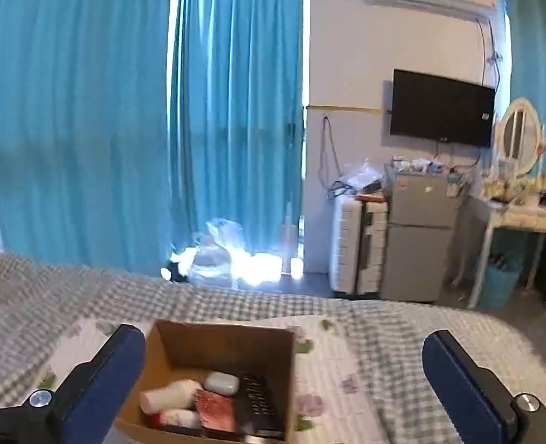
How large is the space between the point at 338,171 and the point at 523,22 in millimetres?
1808

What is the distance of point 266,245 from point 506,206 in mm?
1652

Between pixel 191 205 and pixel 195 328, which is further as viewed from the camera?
pixel 191 205

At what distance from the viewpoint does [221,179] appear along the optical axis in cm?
235.3

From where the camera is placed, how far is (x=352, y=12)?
1.82 metres

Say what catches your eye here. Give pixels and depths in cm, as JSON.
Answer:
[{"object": "white bottle", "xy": [170, 395], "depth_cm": 40.3}, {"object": "grey checked sheet", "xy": [415, 339], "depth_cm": 53.7}, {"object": "white earbud case", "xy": [221, 382], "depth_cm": 45.6}, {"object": "brown cardboard box", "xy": [227, 342], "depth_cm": 47.0}, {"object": "black remote", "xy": [256, 402], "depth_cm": 41.2}]

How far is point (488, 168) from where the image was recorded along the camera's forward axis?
1.81 m

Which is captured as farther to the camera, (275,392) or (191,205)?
(191,205)

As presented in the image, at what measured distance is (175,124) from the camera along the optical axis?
2190mm

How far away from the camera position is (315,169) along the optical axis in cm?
216.1

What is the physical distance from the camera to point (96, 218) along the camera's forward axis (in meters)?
1.46

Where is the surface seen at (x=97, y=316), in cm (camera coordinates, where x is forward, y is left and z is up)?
(59.9, 36.5, -19.1)

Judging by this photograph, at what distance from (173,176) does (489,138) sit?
218.4cm

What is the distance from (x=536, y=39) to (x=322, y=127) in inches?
68.97

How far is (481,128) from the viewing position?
180.3 centimetres

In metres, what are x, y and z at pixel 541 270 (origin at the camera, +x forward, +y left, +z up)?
(1.826, -1.962, -0.335)

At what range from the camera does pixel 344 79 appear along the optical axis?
6.431 ft

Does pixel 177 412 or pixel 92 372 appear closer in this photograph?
pixel 92 372
